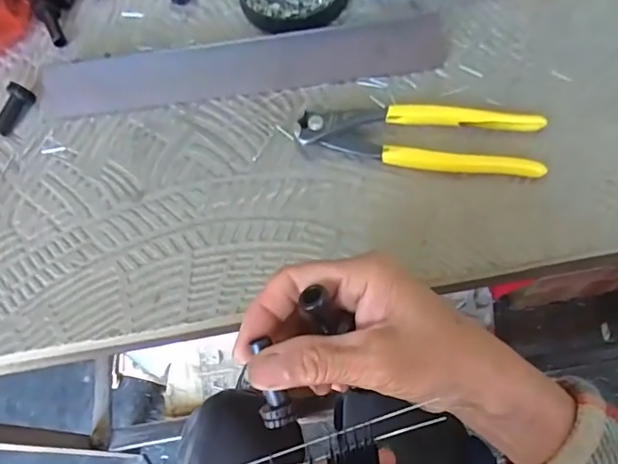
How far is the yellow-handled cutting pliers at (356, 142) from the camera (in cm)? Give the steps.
Edge pixels: (300, 143), (542, 163)
Physical size parallel to the image plane ≈ 16.4 cm
Size in the image = √((542 - 300)² + (163 - 143)²) = 243 px
Focal length ≈ 520 px
Distance = focal length · physical size / size in the image = 520 · 16.4 / 243 = 35.1 cm
